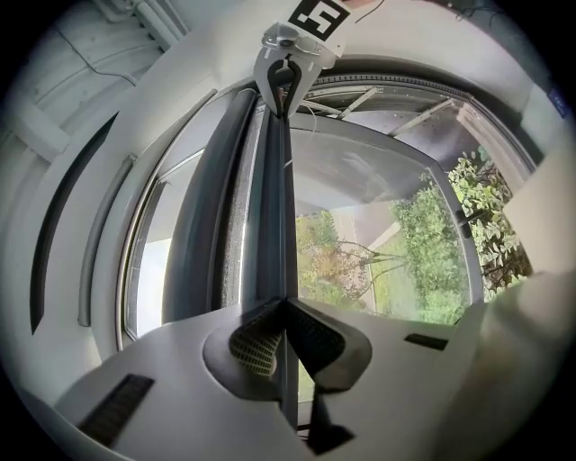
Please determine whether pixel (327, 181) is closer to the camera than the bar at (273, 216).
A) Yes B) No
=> B) No
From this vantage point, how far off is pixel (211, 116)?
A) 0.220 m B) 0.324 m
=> B) 0.324 m
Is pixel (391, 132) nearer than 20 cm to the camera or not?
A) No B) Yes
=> A) No
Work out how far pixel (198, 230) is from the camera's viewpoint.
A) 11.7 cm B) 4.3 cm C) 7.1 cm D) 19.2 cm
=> A) 11.7 cm
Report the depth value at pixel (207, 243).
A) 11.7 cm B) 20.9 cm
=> A) 11.7 cm
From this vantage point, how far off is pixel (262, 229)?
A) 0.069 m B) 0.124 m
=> B) 0.124 m
